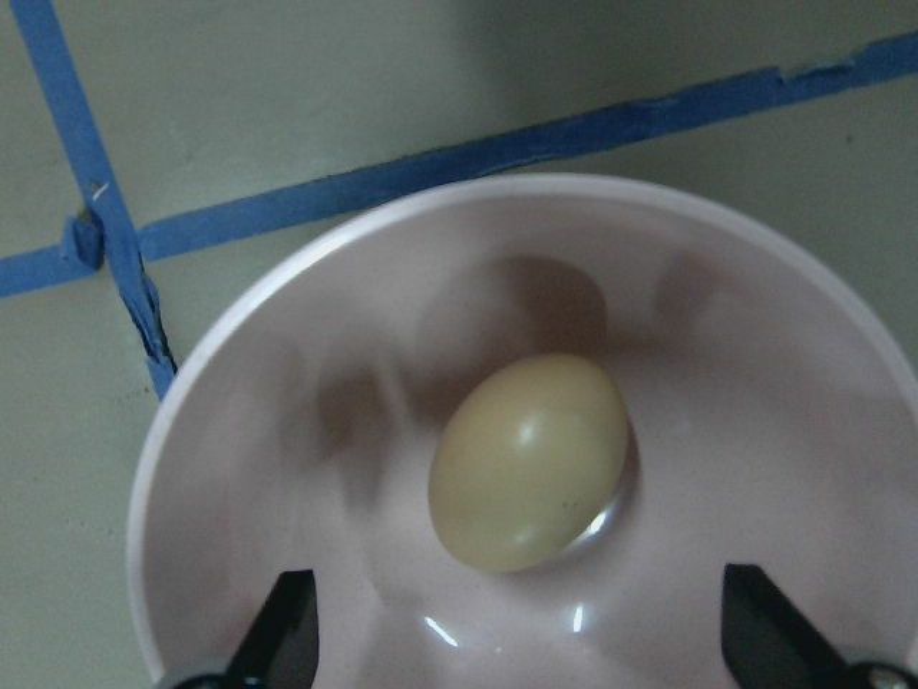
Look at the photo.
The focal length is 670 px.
**Question:** Which direction, up or down in its own view, must the hand go to point right at the egg at pixel (527,465)?
**Answer:** Up

**Question:** Report the depth value at the egg at pixel (527,465).
**Answer:** 5.9 inches

